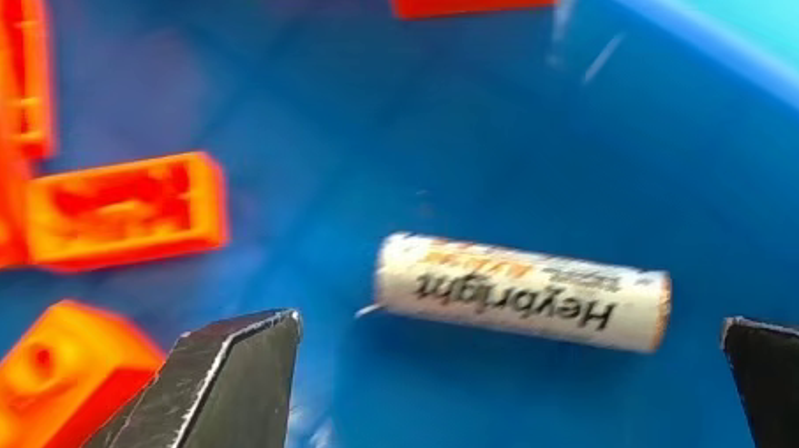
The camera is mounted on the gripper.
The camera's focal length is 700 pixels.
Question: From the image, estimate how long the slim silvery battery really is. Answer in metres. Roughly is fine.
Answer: 0.05 metres

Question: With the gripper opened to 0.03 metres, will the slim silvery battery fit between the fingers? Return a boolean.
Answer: true

